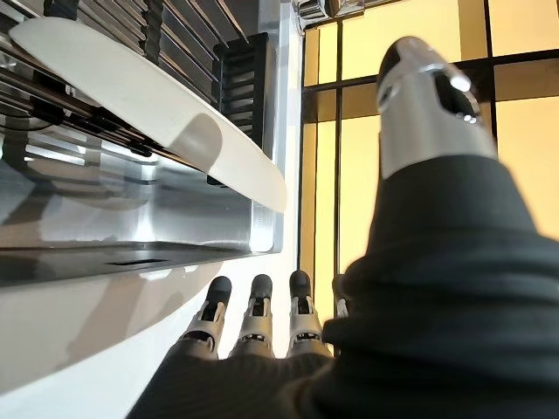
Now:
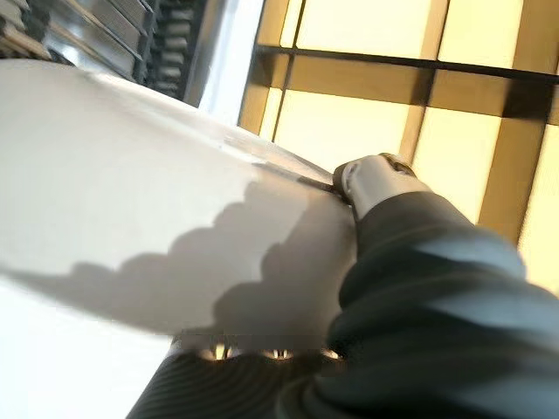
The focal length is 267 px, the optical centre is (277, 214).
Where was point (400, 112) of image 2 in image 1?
hidden
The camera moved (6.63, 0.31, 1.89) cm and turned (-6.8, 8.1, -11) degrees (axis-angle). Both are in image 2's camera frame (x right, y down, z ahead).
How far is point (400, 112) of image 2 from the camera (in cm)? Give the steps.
In image 1: hidden, so can't triangulate
Depth ~ 42.0 cm
